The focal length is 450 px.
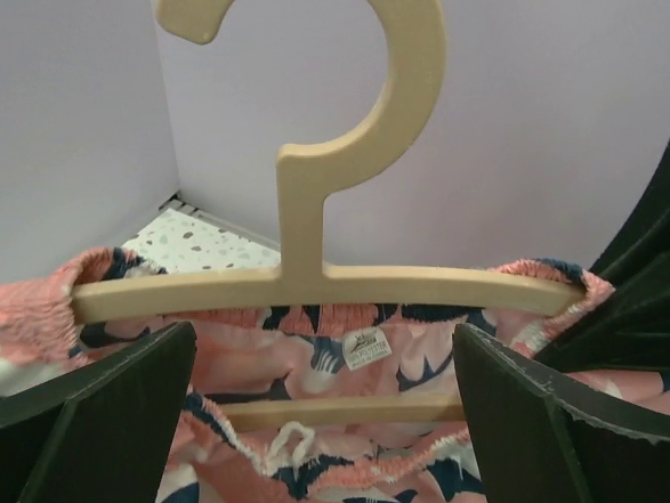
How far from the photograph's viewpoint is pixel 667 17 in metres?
0.419

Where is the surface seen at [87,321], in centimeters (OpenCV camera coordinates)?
(-8.8, 2.5, 16.0)

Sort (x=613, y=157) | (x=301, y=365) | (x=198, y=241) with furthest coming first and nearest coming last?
(x=198, y=241) > (x=613, y=157) > (x=301, y=365)

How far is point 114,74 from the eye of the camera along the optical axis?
656 millimetres

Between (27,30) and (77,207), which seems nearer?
(27,30)

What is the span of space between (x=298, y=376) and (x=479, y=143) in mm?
461

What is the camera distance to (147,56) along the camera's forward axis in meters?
0.702

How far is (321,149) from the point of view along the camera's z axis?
0.138 meters

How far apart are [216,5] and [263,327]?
0.423 ft

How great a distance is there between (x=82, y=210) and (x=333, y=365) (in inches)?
24.29

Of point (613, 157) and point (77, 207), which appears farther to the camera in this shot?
point (77, 207)

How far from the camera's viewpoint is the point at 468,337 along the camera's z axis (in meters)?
0.129

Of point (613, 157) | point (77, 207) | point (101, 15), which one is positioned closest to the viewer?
point (613, 157)

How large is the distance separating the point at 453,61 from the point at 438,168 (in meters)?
0.146

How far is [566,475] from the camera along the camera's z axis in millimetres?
73

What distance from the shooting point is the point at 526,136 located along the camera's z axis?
1.792 ft

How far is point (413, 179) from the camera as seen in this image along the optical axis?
0.654 metres

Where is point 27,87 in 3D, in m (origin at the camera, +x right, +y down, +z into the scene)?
(-0.370, -0.198, 0.544)

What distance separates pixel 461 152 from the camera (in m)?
0.597

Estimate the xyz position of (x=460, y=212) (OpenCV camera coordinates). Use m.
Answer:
(0.186, -0.057, 0.652)

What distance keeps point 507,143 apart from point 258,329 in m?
0.476

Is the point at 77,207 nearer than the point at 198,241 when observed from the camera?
Yes

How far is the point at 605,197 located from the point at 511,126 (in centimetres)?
15.0
